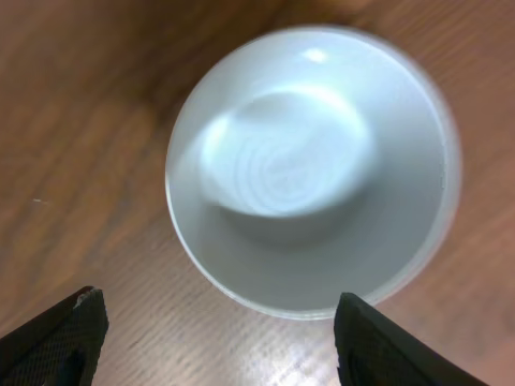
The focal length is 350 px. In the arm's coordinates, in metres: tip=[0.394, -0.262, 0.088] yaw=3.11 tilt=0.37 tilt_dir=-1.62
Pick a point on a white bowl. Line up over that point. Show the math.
White bowl: pixel (312, 157)
Going straight down, the gripper lands at: (215, 267)
Offset right in the picture ≈ 0.051 m
Offset up in the picture ≈ 0.049 m
Picture right, in the arm's axes = (cos(yaw), sin(yaw)) = (cos(3.11), sin(3.11)) = (-1.000, 0.032)
Picture up, in the arm's axes = (-sin(yaw), cos(yaw)) = (-0.032, -1.000)
Move = offset right × picture right + offset up × picture up = 0.051 × (-1.000, 0.032) + 0.049 × (-0.032, -1.000) = (-0.053, -0.047) m
New position = tip + move = (0.394, -0.262) + (-0.053, -0.047) = (0.341, -0.309) m
Distance to move = √((-0.053)² + (-0.047)²) = 0.071 m
Lined up to begin with (within 0.02 m)? 0.071 ≥ 0.02, so no
